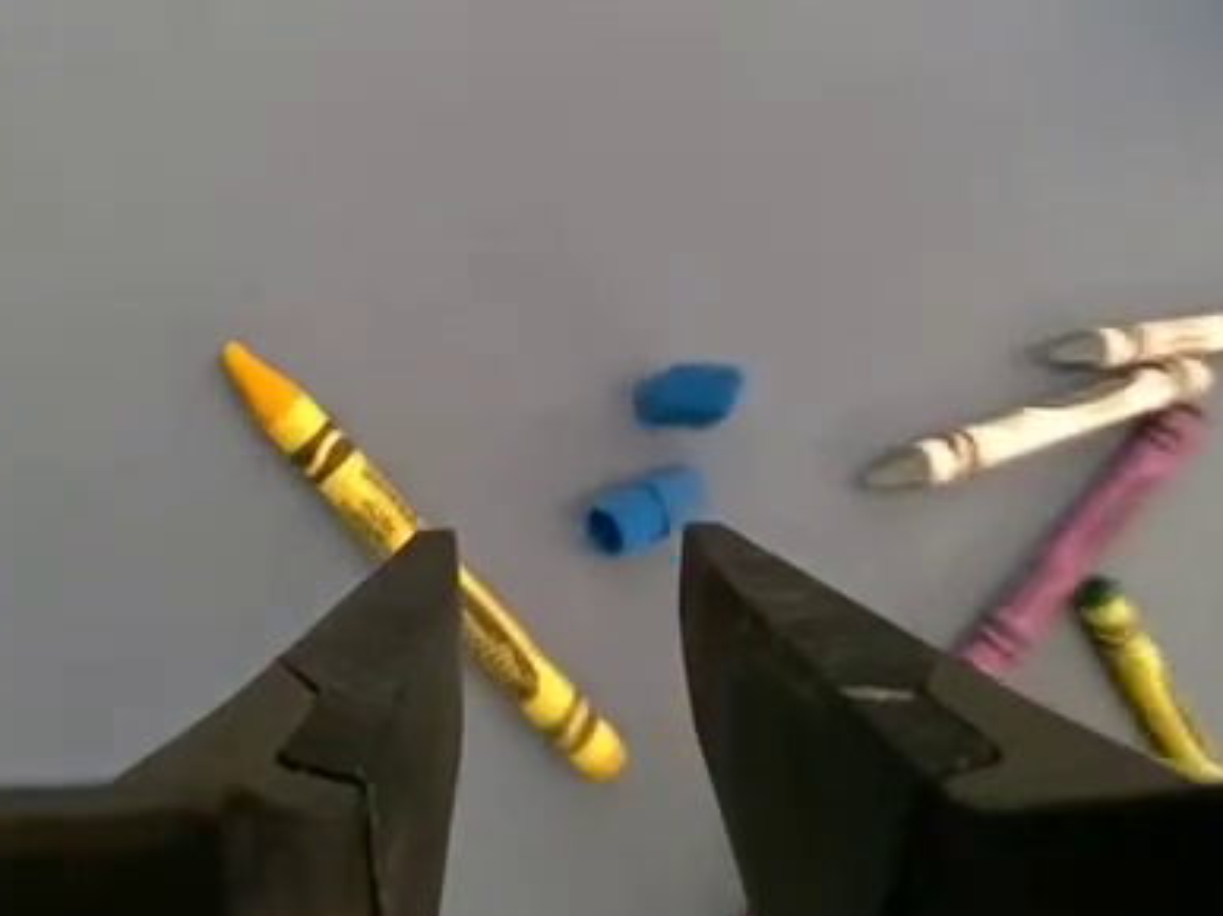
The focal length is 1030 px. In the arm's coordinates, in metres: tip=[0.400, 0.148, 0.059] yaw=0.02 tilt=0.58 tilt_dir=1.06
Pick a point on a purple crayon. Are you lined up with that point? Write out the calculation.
Purple crayon: pixel (1167, 437)
Spot straight below the gripper: (405, 572)
Error right in the image: about 0.168 m
Error up in the image: about 0.028 m
Image right, in the arm's axes = (cos(yaw), sin(yaw)) = (cos(0.02), sin(0.02)) = (1.000, 0.020)
Image up, in the arm's axes = (-sin(yaw), cos(yaw)) = (-0.020, 1.000)
Move = error right * image right + error up * image up = 0.168 * (1.000, 0.020) + 0.028 * (-0.020, 1.000) = (0.167, 0.031) m
Target = tip + move = (0.400, 0.148) + (0.167, 0.031) = (0.567, 0.179) m
Length of the move = sqrt(0.167^2 + 0.031^2) = 0.170 m
Lined up (within 0.02 m)? 0.170 >= 0.02, so no
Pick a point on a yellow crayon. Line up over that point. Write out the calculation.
Yellow crayon: pixel (301, 431)
Spot straight below the gripper: (405, 572)
Error right in the image: about -0.019 m
Error up in the image: about 0.021 m
Image right, in the arm's axes = (cos(yaw), sin(yaw)) = (cos(0.02), sin(0.02)) = (1.000, 0.020)
Image up, in the arm's axes = (-sin(yaw), cos(yaw)) = (-0.020, 1.000)
Move = error right * image right + error up * image up = -0.019 * (1.000, 0.020) + 0.021 * (-0.020, 1.000) = (-0.019, 0.021) m
Target = tip + move = (0.400, 0.148) + (-0.019, 0.021) = (0.381, 0.169) m
Length of the move = sqrt((-0.019)^2 + 0.021^2) = 0.028 m
Lined up to begin with (within 0.02 m)? 0.028 >= 0.02, so no
